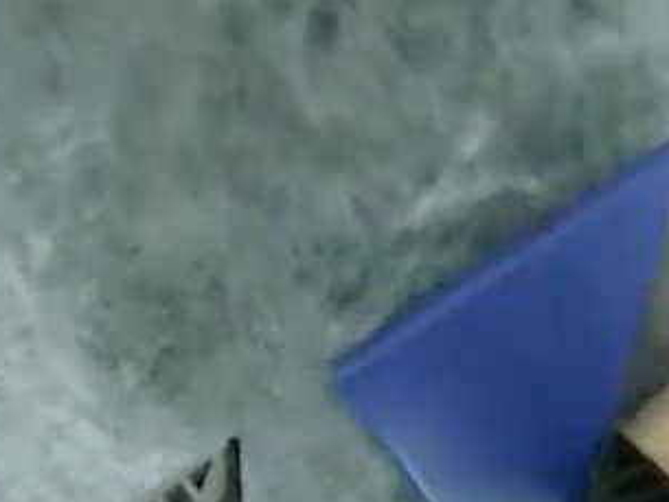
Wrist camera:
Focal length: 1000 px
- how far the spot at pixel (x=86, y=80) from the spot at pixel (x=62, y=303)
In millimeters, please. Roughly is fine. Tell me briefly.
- Somewhere around 30 millimeters.
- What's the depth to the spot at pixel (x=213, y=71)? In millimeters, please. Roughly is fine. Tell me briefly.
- Depth: 128 millimeters.
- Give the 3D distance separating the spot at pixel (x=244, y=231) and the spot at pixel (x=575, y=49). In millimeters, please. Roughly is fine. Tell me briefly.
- 48 millimeters or so.
